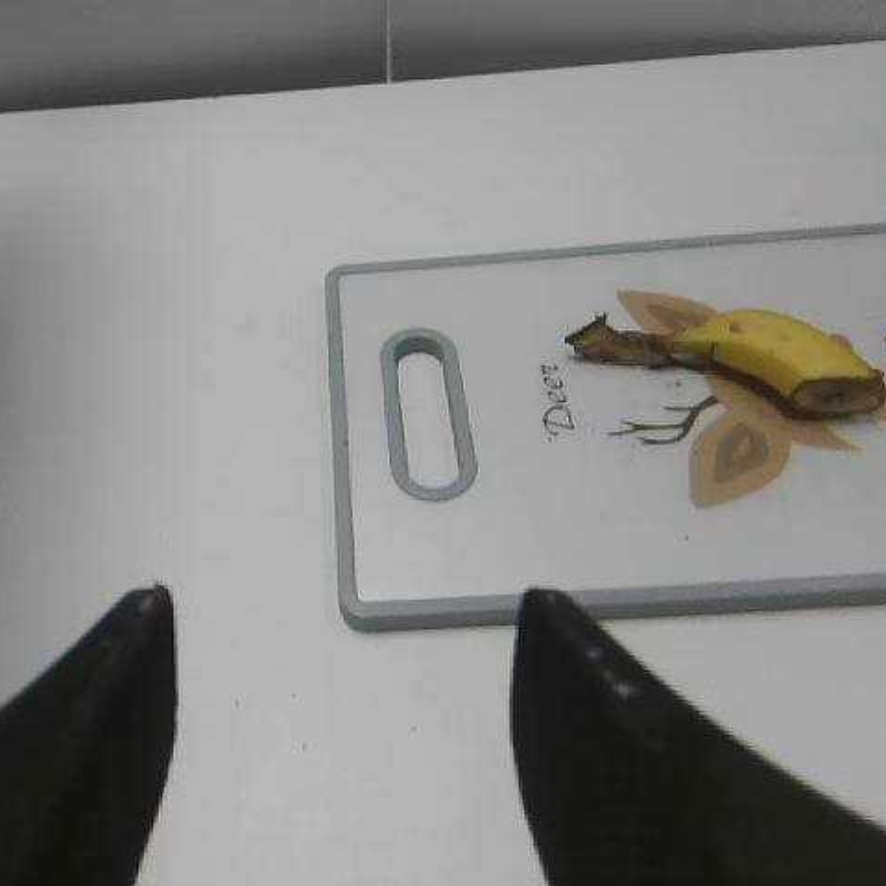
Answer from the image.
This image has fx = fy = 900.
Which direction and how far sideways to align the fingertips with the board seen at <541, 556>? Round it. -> Relative to the jaws, the side-to-side position of the board seen at <541, 556> is 9 cm right.
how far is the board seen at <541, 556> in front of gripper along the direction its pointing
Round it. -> Looking down the gripper's axis, the fingertips are behind the board seen at <541, 556> by 24 cm.
